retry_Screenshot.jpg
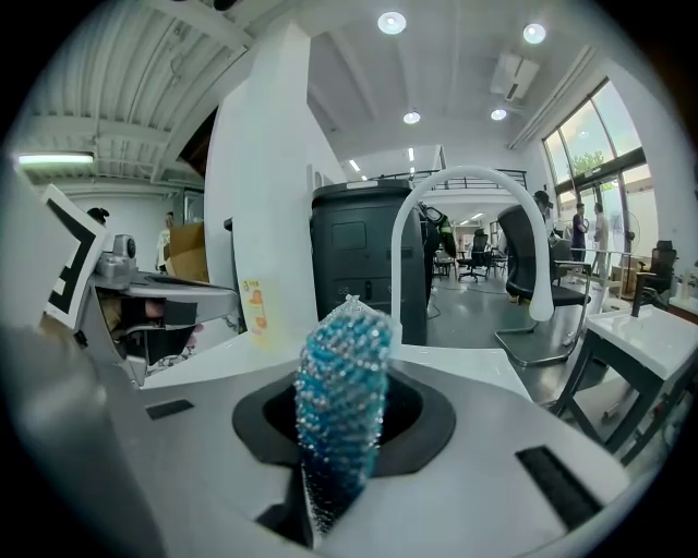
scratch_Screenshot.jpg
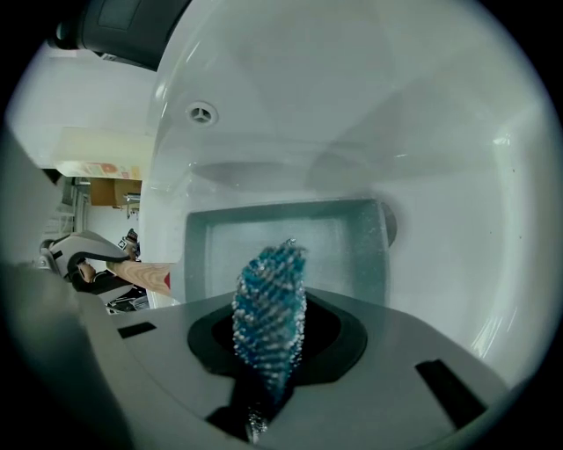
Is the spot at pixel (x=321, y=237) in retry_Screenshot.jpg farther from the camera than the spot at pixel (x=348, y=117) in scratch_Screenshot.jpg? Yes.
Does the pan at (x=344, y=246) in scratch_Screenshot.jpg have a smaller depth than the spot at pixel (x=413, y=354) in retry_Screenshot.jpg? Yes.
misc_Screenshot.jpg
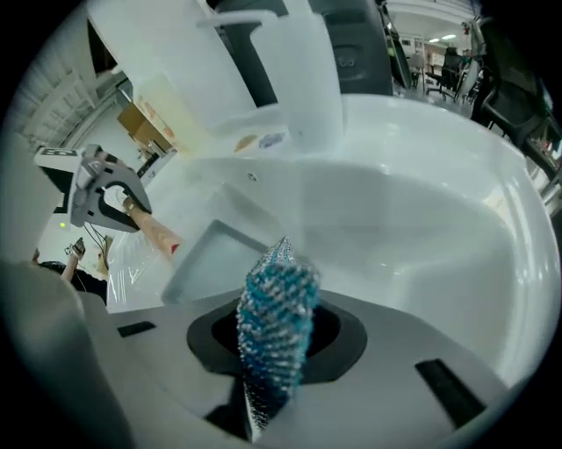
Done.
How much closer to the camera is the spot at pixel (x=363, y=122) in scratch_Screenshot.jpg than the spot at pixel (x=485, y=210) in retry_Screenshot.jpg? 3822 mm.
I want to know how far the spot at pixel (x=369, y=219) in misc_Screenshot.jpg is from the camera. 121 mm.
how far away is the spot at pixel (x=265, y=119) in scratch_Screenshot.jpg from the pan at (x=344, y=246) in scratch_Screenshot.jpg 141 mm.
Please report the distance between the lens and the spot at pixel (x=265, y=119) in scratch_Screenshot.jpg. 89 mm.
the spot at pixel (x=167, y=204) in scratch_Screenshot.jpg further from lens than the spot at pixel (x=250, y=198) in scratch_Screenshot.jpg Yes.
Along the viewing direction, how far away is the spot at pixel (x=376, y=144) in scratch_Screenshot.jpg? 85 mm.
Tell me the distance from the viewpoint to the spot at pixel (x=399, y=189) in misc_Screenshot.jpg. 80 mm.
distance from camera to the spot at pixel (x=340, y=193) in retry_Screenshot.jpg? 663 mm.
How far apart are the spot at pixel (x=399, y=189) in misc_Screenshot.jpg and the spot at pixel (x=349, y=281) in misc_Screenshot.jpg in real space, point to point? 132 mm.
